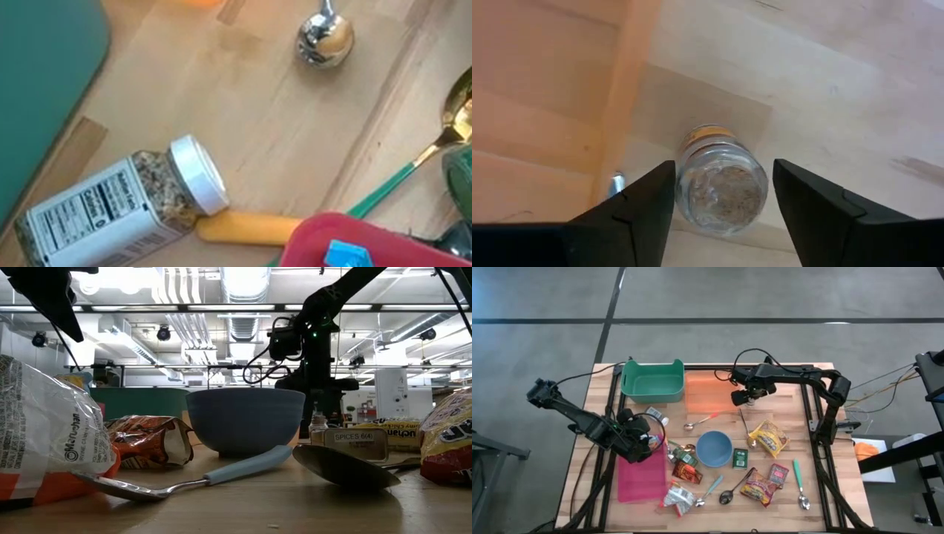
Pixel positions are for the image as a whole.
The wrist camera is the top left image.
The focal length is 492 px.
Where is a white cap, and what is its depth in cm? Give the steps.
Pixel: (199, 176)
Endpoints: (181, 138), (219, 210)
Size in the image = √((219 - 181)² + (210 - 138)²) = 81 px
Physical size ≈ 4.2 cm
Distance from the camera = focal length × physical size / size in the image = 492 × 4.2 / 81 = 25.5 cm
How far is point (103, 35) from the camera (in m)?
0.307
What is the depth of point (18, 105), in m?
0.262
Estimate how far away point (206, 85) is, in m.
0.308
